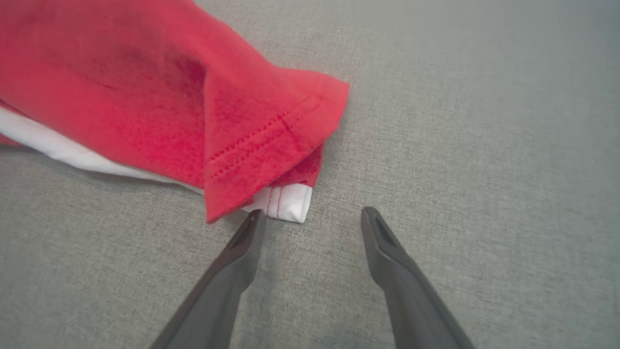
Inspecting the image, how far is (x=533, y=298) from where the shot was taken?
10.0 centimetres

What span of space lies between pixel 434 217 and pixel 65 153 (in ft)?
0.589

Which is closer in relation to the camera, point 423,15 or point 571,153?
point 571,153

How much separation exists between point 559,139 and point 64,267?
0.278 m

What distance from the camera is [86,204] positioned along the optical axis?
126 millimetres

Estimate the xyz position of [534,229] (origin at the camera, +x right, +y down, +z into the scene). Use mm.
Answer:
(108, 17, 111)

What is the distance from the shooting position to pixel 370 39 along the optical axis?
0.573 ft

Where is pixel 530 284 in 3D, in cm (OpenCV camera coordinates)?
(9.8, 4.0, 10.2)

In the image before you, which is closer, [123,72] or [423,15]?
[123,72]

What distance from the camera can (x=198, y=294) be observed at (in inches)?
2.55

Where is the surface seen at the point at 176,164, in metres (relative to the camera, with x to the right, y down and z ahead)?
(-0.062, -0.014, 0.111)

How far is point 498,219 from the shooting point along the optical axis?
0.113 m

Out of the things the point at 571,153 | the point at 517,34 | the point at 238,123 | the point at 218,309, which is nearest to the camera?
the point at 218,309

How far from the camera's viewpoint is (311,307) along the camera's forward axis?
4.03 inches

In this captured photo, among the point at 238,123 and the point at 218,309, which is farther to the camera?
the point at 238,123

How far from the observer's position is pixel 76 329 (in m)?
0.105

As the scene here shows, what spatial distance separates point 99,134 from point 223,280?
9.9 centimetres

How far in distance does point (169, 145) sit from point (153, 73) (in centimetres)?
3.0

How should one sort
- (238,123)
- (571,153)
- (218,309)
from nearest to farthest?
(218,309) → (238,123) → (571,153)

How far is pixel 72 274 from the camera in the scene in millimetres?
114

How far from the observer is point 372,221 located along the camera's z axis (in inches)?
3.67

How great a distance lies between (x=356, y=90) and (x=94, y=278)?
0.174 meters

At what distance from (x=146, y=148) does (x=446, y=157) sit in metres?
0.151
